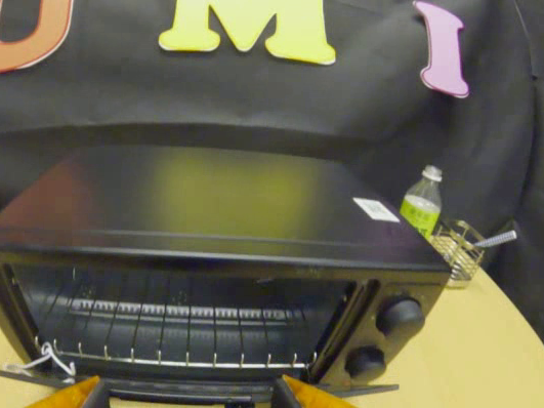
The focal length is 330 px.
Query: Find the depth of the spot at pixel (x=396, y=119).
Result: roughly 686 millimeters
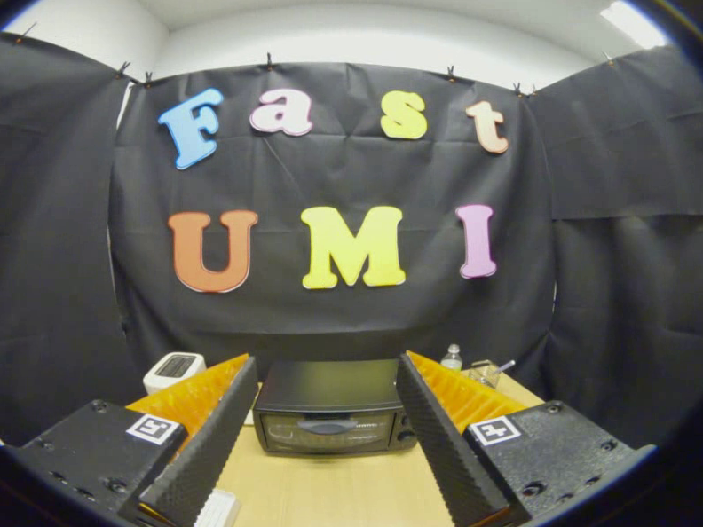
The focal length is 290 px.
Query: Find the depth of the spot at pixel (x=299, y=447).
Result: roughly 478 millimeters
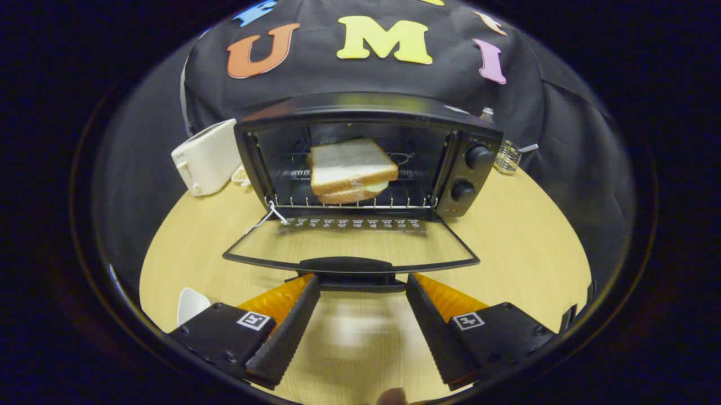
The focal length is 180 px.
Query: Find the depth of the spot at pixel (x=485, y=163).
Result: roughly 193 millimeters
